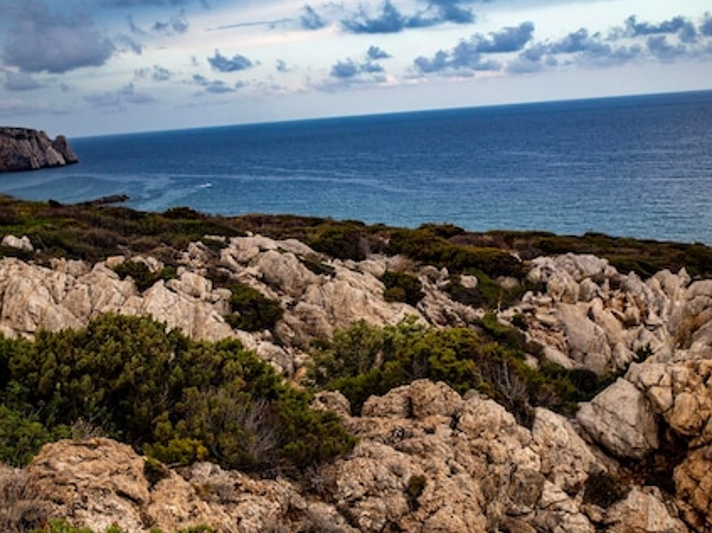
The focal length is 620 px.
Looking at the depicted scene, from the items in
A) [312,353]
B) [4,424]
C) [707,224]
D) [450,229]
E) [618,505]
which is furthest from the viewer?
[707,224]

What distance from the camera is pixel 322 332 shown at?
71.7 ft

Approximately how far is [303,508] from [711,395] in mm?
7986

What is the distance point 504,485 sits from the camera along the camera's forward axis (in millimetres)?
9747

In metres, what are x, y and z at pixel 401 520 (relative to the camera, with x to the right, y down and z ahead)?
(0.61, 3.42, 8.44)

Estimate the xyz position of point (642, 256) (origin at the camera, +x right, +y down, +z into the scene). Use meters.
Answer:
(18.32, -0.65, 39.86)

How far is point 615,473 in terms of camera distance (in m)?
11.2

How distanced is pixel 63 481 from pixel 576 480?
25.7 ft

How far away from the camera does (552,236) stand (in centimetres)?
4957

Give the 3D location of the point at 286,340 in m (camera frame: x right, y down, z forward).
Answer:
(-2.28, 2.45, 20.65)

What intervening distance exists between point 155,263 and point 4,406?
1475 centimetres

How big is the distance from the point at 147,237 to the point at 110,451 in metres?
22.3

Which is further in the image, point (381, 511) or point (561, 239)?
point (561, 239)

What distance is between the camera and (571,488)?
405 inches

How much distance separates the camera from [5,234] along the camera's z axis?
24.9m

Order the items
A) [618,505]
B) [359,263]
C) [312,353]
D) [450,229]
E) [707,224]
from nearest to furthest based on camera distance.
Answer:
1. [618,505]
2. [312,353]
3. [359,263]
4. [450,229]
5. [707,224]

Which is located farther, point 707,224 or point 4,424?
point 707,224

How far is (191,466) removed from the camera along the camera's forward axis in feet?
26.1

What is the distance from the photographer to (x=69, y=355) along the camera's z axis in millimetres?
10357

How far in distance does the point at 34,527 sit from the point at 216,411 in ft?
10.7

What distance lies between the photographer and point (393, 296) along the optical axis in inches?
980

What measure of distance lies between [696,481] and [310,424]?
6824 millimetres

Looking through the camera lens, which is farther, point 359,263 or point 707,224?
point 707,224
